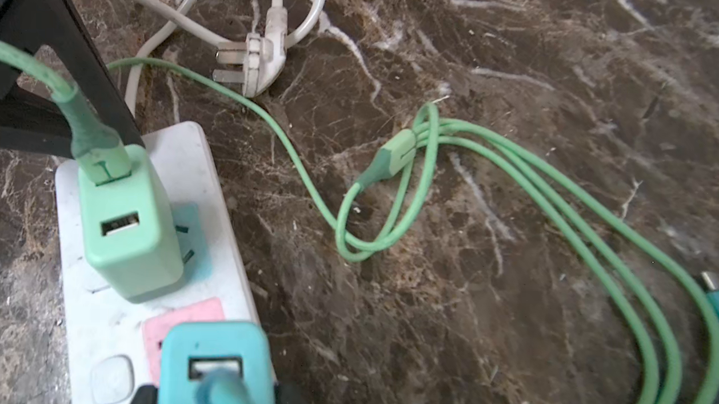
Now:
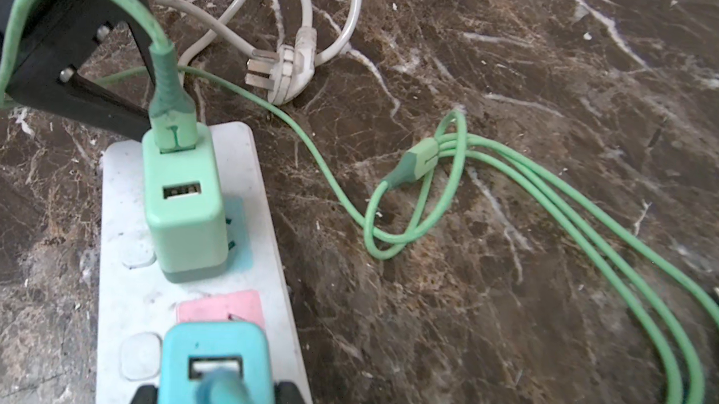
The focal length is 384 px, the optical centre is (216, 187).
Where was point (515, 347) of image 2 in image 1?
[492, 343]
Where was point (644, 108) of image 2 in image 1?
[642, 74]
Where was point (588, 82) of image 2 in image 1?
[583, 48]
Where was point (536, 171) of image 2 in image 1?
[521, 155]
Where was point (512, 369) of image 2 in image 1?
[488, 366]
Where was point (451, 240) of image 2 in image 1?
[431, 233]
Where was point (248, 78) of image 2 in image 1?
[216, 72]
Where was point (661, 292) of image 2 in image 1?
[645, 279]
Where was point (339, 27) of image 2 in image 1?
[312, 4]
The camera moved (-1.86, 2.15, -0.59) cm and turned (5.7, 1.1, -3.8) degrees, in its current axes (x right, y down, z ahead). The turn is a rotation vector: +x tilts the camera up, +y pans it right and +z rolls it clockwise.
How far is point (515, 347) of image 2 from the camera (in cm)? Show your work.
In image 1: (492, 343)
Lens distortion: small, but non-square pixels can throw off triangulation
Estimated depth ~ 16.4 cm
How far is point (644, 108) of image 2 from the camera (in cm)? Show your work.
In image 1: (642, 74)
Lens distortion: small, but non-square pixels can throw off triangulation
Estimated depth ~ 21.9 cm
